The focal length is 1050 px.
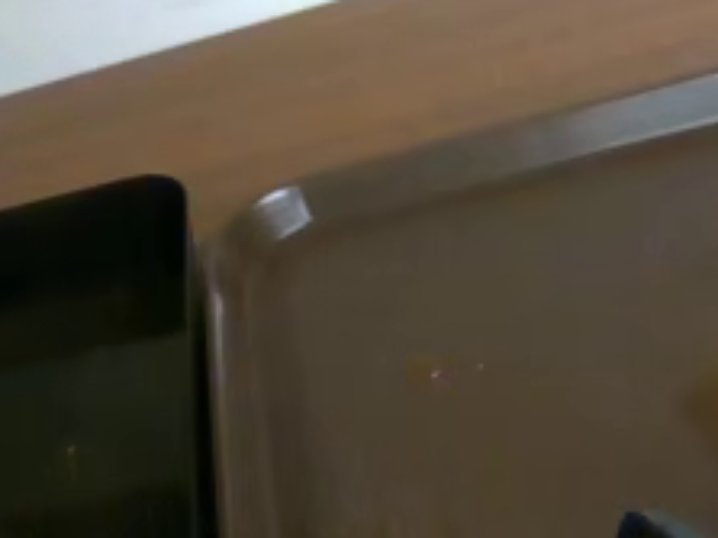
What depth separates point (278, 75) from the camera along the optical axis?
1.789 ft

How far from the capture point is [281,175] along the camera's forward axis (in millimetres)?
468

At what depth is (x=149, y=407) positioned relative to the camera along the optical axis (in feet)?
1.187

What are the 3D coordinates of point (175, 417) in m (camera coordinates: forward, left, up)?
(0.356, 0.062, -0.051)

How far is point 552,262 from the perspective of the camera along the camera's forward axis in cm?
38.6

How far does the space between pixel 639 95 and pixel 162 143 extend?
21.6 centimetres

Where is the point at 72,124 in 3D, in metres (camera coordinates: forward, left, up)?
(0.553, 0.155, 0.079)

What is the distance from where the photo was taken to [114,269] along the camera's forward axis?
421 millimetres

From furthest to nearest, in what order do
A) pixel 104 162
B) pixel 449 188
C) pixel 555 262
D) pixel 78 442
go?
pixel 104 162 > pixel 449 188 > pixel 555 262 > pixel 78 442

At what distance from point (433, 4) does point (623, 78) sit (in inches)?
5.25

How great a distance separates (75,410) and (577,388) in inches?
6.54

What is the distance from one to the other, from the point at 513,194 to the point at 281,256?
3.55 inches

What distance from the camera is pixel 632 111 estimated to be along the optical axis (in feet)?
1.423

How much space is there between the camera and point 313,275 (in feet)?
1.330

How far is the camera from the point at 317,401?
35.1 cm

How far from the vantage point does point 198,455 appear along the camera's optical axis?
0.327m

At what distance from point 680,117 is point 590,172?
0.138ft

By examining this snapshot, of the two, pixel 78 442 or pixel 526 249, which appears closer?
pixel 78 442

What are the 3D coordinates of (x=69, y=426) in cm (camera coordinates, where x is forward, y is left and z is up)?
(36.0, 10.1, -5.6)

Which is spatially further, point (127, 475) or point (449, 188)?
point (449, 188)

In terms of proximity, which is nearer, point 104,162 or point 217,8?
point 104,162

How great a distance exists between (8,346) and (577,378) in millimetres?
211

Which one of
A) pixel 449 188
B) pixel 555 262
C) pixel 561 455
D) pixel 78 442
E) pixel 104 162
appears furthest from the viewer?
pixel 104 162
